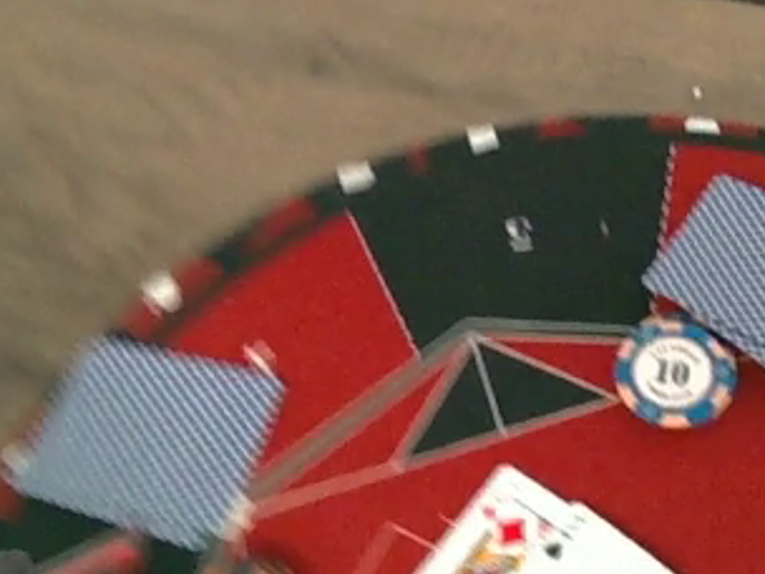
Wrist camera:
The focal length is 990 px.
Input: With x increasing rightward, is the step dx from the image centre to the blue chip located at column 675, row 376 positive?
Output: Yes
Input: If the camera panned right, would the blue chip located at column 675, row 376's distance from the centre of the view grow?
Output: No
